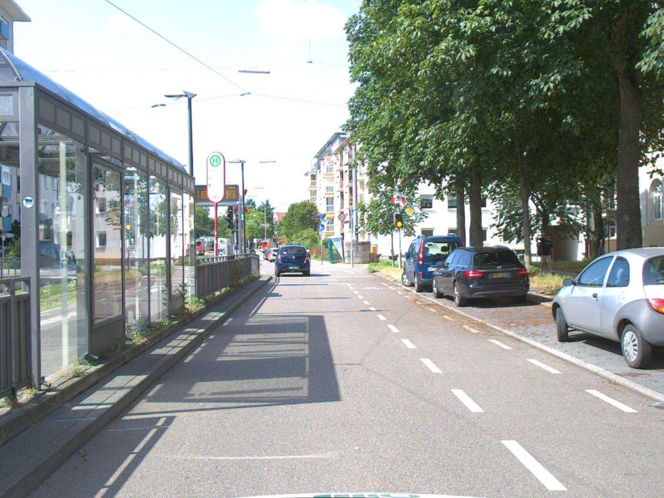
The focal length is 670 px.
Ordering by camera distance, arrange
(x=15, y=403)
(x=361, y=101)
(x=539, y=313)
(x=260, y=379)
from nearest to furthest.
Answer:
1. (x=15, y=403)
2. (x=260, y=379)
3. (x=539, y=313)
4. (x=361, y=101)

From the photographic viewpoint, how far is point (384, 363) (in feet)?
29.0

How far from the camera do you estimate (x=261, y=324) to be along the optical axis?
527 inches

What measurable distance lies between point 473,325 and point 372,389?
6.42 metres

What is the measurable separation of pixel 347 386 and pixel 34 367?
3.23 m

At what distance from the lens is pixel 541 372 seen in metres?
8.31

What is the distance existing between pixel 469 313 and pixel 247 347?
278 inches

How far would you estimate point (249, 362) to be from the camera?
8.83 metres

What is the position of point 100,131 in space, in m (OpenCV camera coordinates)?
(-2.62, -1.26, 7.56)

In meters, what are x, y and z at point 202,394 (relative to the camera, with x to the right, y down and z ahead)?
(-1.34, 1.43, 6.92)

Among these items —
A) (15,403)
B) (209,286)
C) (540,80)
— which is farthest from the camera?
(209,286)

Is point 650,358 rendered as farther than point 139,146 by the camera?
No

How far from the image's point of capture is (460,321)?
13.9 m

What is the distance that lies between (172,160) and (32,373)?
300 inches

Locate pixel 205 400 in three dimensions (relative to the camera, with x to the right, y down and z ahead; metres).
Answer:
(-1.26, 1.43, 6.66)

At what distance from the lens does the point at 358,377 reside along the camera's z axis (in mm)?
7954

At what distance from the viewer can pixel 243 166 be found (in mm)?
27170

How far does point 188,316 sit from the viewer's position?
12090mm

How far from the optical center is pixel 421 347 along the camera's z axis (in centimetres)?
1038

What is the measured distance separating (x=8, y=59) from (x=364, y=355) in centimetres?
582

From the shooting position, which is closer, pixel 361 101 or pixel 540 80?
pixel 540 80

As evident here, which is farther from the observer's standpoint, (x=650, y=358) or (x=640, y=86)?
(x=640, y=86)

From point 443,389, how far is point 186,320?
233 inches
